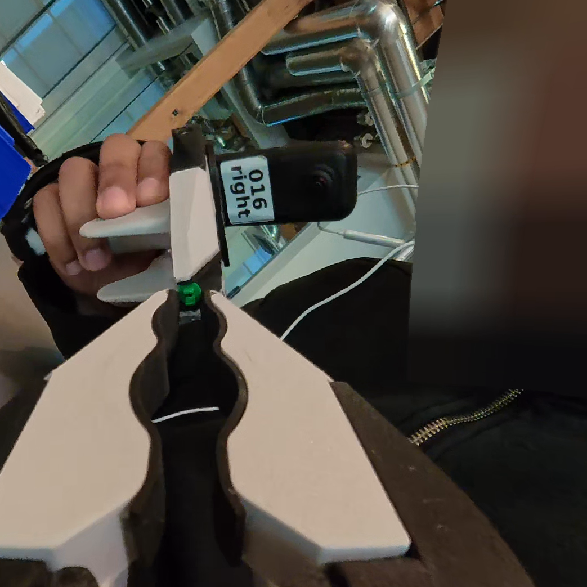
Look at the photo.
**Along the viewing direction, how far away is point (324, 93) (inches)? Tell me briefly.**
The depth of point (324, 93) is 146.0 inches.

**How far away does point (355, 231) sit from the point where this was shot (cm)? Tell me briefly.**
Looking through the camera, point (355, 231) is about 369.3 centimeters away.

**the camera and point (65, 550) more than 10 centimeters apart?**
no

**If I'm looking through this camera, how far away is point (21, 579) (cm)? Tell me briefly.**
Point (21, 579) lies at roughly 5.0 centimeters from the camera.

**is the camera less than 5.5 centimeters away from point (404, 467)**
no

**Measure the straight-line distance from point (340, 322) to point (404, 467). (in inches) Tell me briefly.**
The real-world distance between point (340, 322) and point (404, 467) is approximately 9.6 inches.

